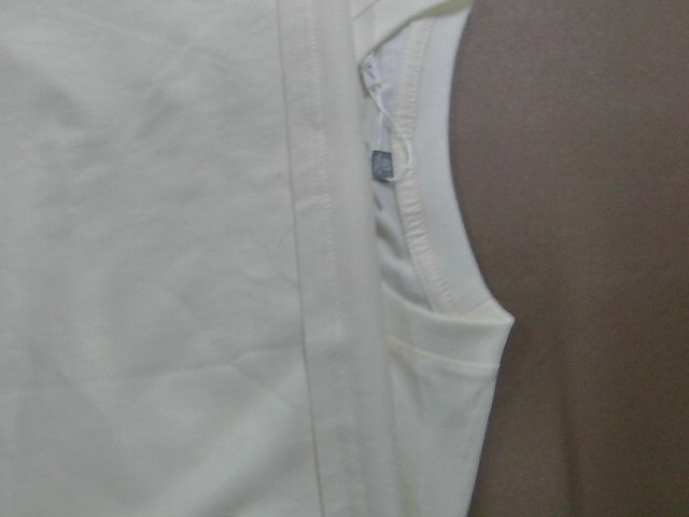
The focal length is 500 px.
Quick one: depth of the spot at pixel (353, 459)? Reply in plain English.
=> Depth: 23.2 centimetres.
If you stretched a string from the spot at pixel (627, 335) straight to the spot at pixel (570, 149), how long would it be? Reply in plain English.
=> About 9.1 centimetres apart.
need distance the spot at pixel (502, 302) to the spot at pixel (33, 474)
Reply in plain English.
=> Roughly 24.2 centimetres in a straight line.
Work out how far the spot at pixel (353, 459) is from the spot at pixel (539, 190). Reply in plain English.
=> About 15.5 centimetres, straight-line.
